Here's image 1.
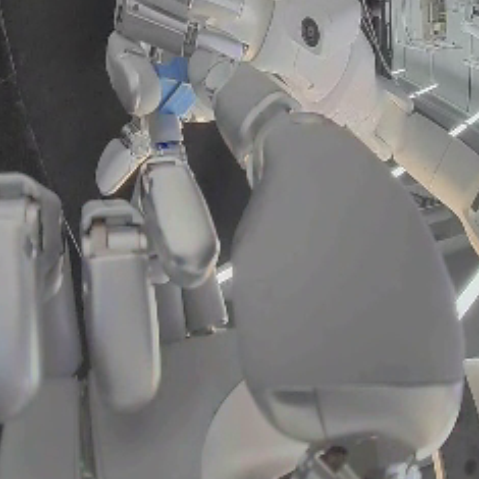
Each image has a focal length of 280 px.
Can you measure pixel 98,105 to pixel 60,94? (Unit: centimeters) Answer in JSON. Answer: {"answer_cm": 13.9}
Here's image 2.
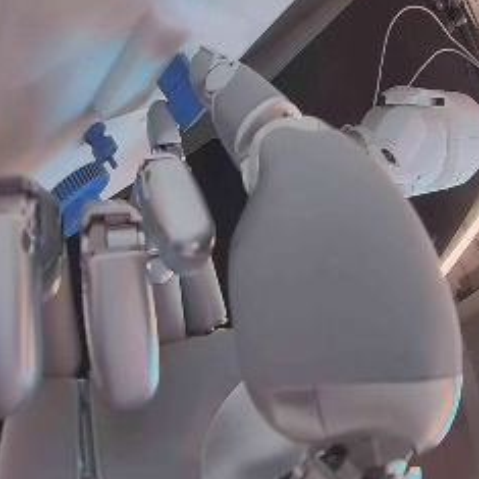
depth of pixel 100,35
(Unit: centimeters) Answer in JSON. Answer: {"answer_cm": 7.6}
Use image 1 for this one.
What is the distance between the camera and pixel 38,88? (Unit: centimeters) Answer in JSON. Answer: {"answer_cm": 68.1}
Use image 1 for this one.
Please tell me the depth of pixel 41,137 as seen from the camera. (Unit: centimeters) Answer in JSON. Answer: {"answer_cm": 75.5}
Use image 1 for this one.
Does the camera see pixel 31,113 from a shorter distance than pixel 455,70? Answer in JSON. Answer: {"answer": true}
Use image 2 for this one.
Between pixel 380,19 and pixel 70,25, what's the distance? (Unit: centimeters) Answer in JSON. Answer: {"answer_cm": 68.3}
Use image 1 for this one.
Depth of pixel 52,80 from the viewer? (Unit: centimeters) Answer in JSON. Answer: {"answer_cm": 69.2}
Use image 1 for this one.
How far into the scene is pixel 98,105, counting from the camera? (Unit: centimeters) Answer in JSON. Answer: {"answer_cm": 80.5}
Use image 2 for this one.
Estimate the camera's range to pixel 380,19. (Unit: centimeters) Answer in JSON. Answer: {"answer_cm": 50.0}
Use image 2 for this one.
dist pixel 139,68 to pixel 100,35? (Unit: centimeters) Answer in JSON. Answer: {"answer_cm": 2.8}
